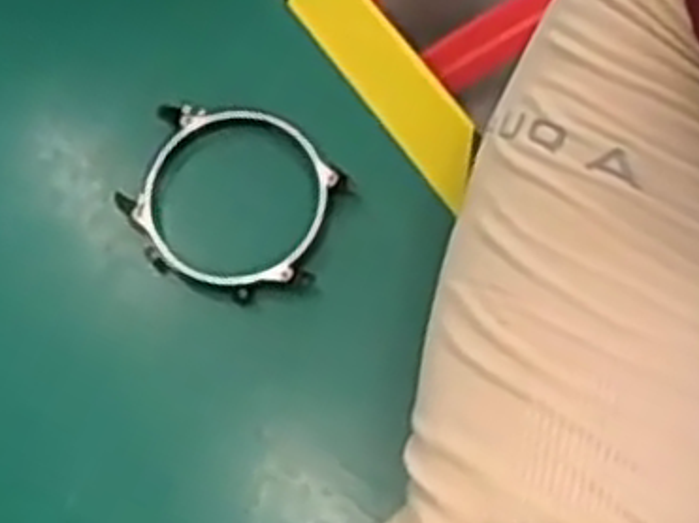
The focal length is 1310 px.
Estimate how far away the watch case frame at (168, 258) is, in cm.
31.9
